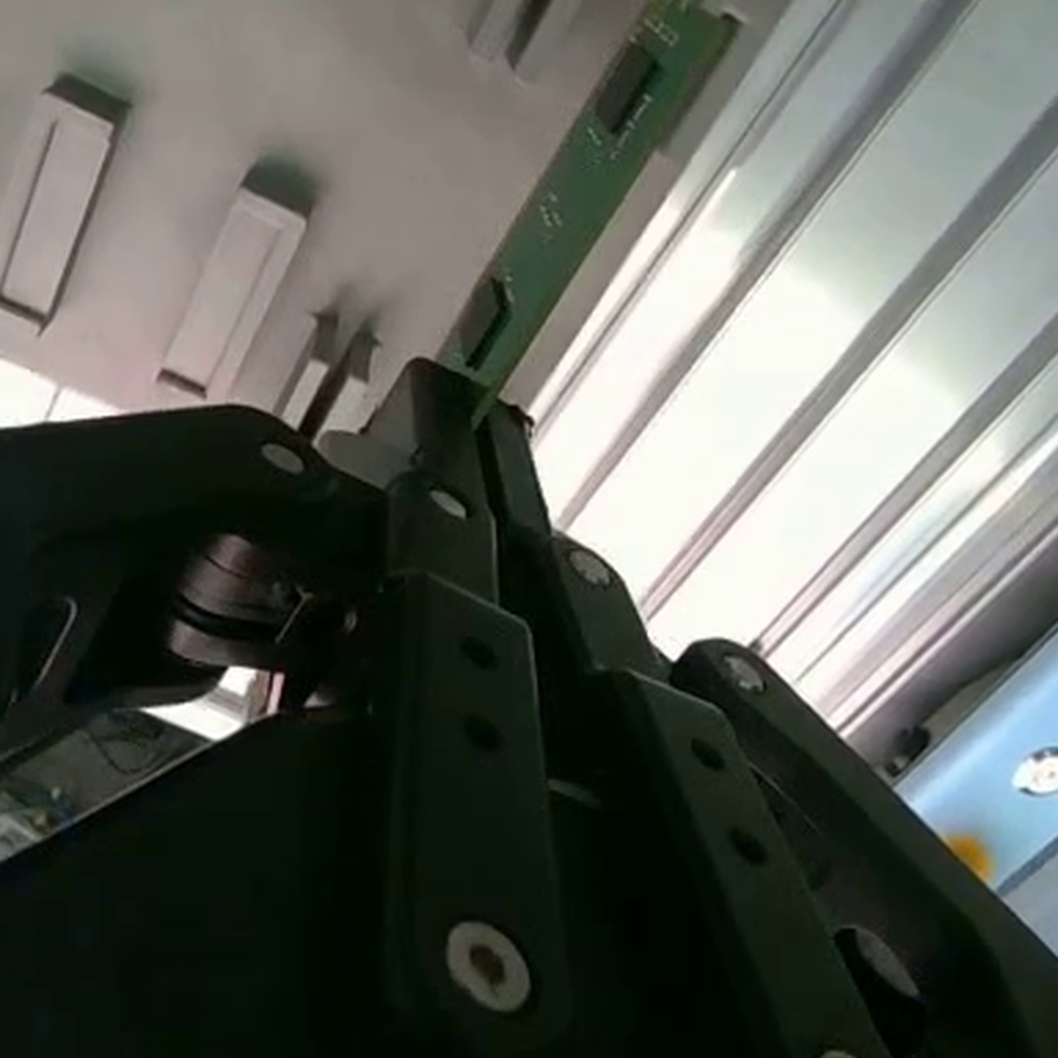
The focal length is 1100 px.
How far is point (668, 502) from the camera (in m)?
0.31
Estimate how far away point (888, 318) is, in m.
0.28
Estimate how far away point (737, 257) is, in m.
0.27
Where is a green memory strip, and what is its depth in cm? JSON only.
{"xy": [648, 89], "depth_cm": 16.1}
